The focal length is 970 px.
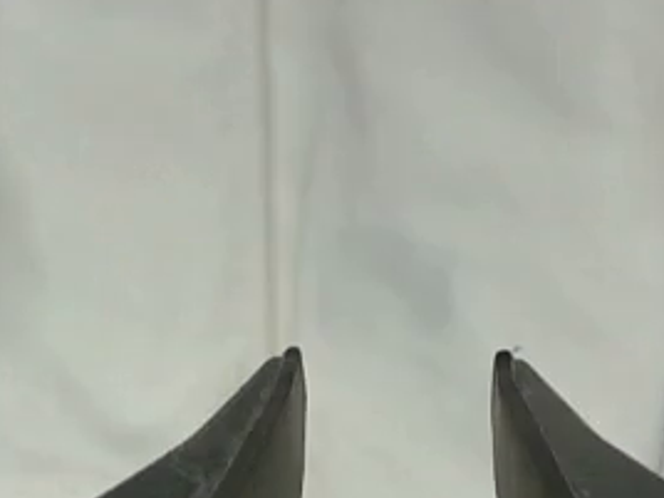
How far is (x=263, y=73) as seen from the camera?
0.980 feet

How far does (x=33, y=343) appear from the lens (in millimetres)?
357

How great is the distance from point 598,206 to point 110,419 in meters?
0.191

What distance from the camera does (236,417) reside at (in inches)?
4.70

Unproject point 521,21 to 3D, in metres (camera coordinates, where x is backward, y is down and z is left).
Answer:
(-0.271, -0.065, -0.054)

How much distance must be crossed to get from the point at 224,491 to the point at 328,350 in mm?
228

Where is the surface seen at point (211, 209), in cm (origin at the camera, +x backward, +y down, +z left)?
(-31.8, -1.3, 3.8)

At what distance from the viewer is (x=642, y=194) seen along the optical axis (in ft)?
0.901

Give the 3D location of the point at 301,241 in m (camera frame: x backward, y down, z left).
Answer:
(-0.312, -0.002, 0.009)

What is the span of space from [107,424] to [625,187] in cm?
20.3

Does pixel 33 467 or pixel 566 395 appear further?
pixel 33 467

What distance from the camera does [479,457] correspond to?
0.317m

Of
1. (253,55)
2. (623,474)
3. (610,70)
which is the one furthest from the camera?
(253,55)

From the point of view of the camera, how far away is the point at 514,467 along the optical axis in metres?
0.119

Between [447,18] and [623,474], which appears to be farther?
[447,18]

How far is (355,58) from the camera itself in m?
0.289

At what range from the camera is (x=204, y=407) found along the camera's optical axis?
343 millimetres

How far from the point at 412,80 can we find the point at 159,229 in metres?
0.100

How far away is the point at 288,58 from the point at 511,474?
0.644 feet

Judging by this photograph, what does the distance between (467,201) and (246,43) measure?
0.083 meters

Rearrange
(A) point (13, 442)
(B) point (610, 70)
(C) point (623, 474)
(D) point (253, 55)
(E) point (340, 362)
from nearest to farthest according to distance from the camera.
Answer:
(C) point (623, 474) < (B) point (610, 70) < (D) point (253, 55) < (E) point (340, 362) < (A) point (13, 442)

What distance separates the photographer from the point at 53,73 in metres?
0.321

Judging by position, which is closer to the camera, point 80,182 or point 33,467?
point 80,182
